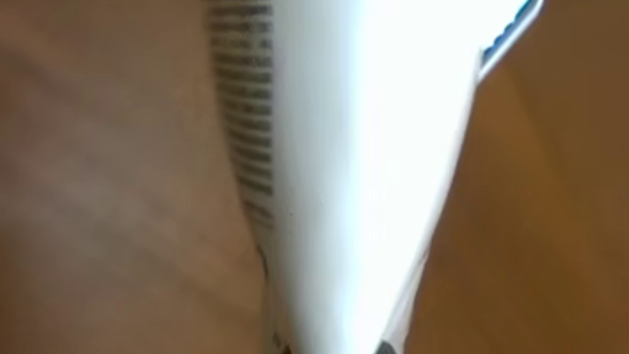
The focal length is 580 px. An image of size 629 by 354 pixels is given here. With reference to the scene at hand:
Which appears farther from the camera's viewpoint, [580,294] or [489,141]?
[580,294]

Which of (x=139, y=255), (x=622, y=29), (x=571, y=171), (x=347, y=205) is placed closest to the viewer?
(x=347, y=205)

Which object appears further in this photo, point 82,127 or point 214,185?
point 214,185

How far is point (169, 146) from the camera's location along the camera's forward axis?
27.0 cm

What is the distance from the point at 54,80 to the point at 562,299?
426 mm

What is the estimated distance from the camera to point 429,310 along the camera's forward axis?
380mm

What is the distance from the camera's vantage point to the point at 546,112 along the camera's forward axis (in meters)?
0.473

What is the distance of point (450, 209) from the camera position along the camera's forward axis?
1.293 ft

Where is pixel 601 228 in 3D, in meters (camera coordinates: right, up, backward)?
(0.269, -0.048, -0.530)

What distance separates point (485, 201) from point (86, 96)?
28.6 centimetres

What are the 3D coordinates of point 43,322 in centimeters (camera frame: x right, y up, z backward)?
(-10.8, -5.8, -23.6)

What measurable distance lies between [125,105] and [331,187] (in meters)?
0.200

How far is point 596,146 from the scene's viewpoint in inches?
19.09

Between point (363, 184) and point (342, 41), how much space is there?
0.019 meters

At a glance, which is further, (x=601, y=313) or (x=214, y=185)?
(x=601, y=313)

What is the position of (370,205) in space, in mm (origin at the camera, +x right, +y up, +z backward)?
(8, -4, -79)

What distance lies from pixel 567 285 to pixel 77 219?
1.336 feet

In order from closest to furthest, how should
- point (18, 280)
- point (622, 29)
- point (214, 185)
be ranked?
1. point (18, 280)
2. point (214, 185)
3. point (622, 29)

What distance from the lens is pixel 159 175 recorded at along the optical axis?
10.51 inches

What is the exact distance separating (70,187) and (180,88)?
0.067m

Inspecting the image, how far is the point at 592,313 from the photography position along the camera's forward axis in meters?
0.517

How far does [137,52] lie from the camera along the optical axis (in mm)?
261

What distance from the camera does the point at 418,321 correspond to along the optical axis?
0.373m
